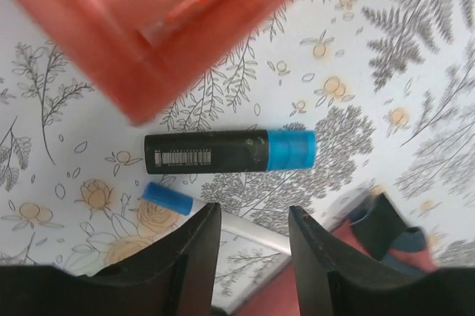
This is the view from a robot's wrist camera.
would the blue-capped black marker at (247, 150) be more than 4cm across No
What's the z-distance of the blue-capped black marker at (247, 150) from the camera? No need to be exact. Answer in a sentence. From where the picture was taken, the blue-capped black marker at (247, 150) is about 8in away.
